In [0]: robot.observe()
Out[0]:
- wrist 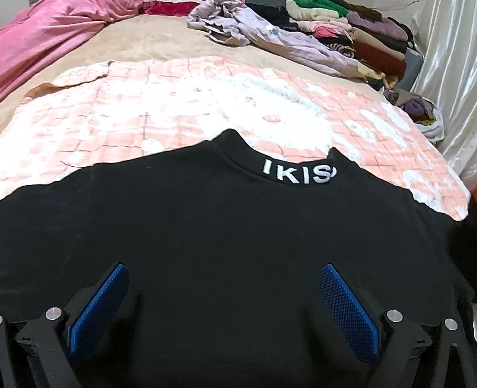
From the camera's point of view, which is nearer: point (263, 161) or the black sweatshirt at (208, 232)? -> The black sweatshirt at (208, 232).
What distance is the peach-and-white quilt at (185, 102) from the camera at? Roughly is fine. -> Roughly 30 centimetres.
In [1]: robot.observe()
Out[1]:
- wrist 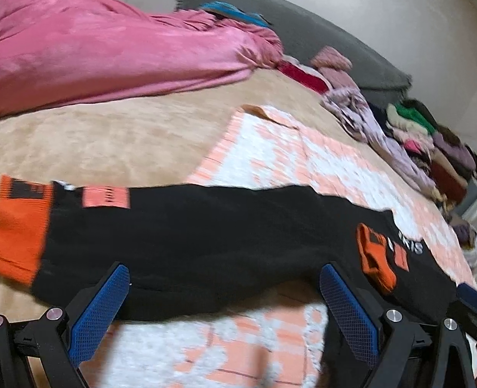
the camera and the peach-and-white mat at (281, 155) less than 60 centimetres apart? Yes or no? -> Yes.
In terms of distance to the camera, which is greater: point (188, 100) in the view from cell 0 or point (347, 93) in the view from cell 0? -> Point (347, 93) in the view from cell 0.
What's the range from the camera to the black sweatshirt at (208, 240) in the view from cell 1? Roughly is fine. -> Roughly 19 centimetres.
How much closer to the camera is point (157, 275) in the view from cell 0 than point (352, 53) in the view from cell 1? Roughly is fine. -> 144 centimetres.
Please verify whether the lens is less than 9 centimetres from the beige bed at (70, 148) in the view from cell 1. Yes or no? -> No.
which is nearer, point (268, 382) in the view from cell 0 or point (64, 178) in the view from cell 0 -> Point (268, 382) in the view from cell 0.
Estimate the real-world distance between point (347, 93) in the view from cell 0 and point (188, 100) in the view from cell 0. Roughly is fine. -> Roughly 45 centimetres.
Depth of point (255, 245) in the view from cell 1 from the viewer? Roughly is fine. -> Roughly 20 centimetres.
